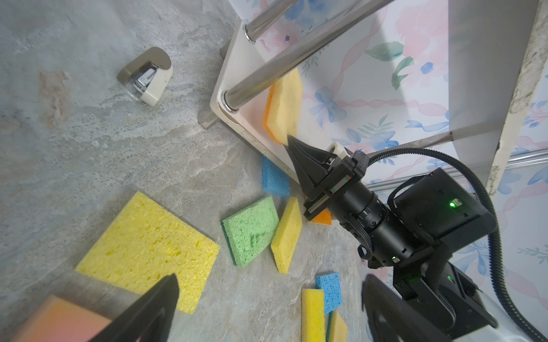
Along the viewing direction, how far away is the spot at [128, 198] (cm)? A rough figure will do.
20 cm

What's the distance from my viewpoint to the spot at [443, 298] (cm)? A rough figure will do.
20 cm

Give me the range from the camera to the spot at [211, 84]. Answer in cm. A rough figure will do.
33 cm

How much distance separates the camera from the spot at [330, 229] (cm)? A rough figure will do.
60 cm

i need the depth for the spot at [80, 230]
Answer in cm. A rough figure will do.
17 cm

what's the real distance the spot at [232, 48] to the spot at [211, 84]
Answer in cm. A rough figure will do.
7 cm

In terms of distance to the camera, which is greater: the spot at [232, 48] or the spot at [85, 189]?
The spot at [232, 48]

